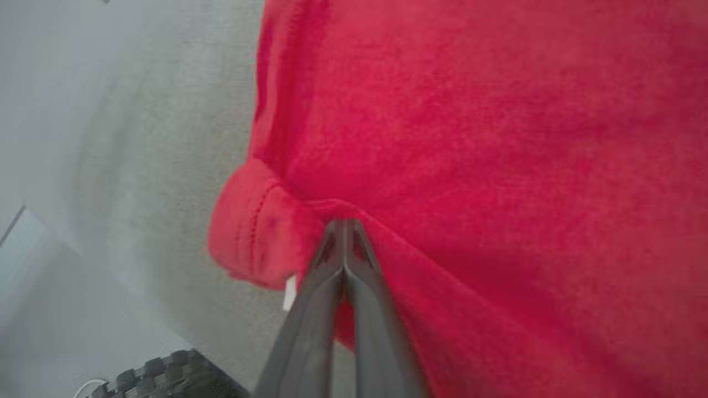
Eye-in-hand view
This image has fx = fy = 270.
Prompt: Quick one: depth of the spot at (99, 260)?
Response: approximately 19.2 cm

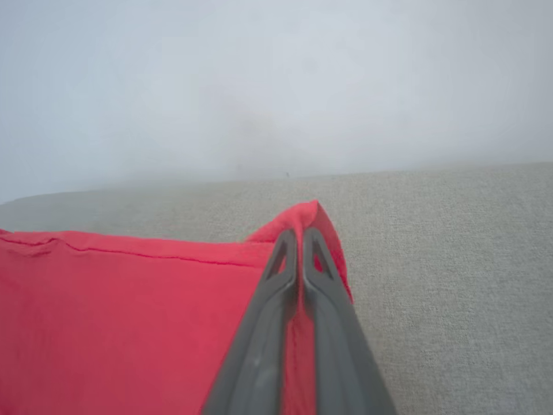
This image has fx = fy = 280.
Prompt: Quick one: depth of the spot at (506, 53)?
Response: approximately 35.3 cm

